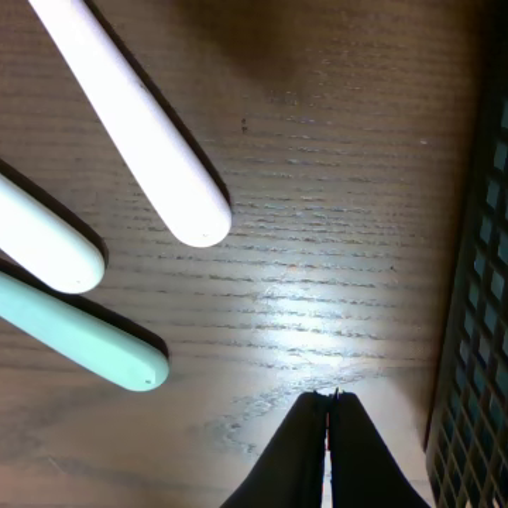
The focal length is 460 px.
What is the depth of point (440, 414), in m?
0.180
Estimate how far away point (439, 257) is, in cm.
18.0
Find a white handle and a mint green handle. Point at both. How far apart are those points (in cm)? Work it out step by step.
White handle: pixel (182, 191), depth ≈ 15.3 cm
Mint green handle: pixel (95, 345), depth ≈ 17.0 cm
Difference in the image plane ≈ 6.7 cm
Depth difference = 17.0 - 15.3 = 1.7 cm
Distance = sqrt(difference in the image plane^2 + depth difference^2) = sqrt(6.7^2 + 1.7^2) = 6.9 cm
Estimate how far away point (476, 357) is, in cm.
14.6
